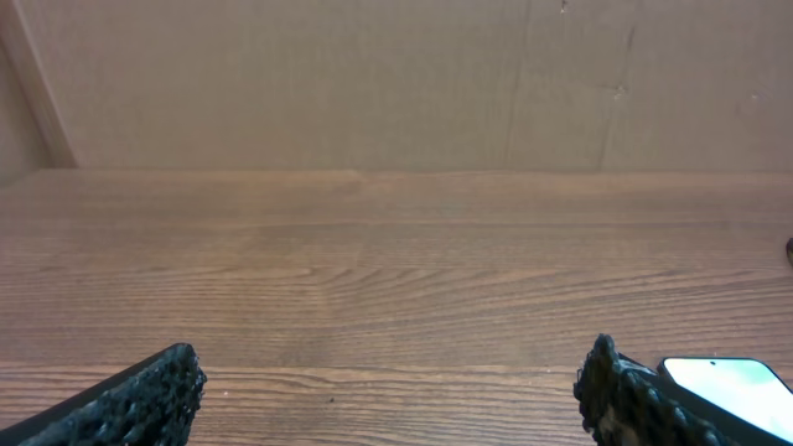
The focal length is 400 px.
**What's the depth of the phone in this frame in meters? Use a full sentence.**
The phone appears at a camera distance of 0.277 m.

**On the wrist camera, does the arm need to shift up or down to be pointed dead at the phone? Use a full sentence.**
To face the phone head-on, the arm should shift in its camera frame down.

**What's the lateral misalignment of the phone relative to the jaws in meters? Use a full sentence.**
The TCP must translate sideways to align with the phone, by 0.234 m right.

